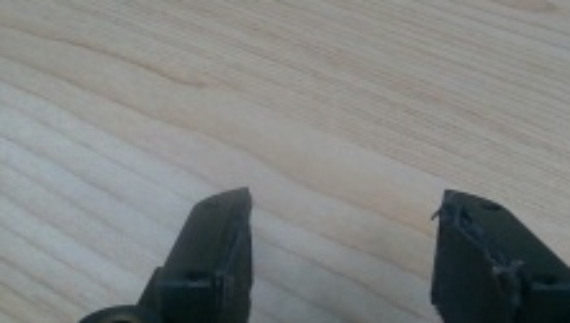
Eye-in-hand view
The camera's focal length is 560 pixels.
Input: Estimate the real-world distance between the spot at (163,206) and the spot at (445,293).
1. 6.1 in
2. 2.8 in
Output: 2
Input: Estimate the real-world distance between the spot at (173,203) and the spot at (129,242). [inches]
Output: 0.6 in
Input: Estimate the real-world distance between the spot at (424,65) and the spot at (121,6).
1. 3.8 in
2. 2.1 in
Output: 1
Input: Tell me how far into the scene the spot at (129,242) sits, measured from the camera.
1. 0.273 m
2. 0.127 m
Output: 2
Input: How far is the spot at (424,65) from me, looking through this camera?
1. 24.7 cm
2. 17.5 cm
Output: 2
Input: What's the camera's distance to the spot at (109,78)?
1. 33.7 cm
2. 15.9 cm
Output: 2
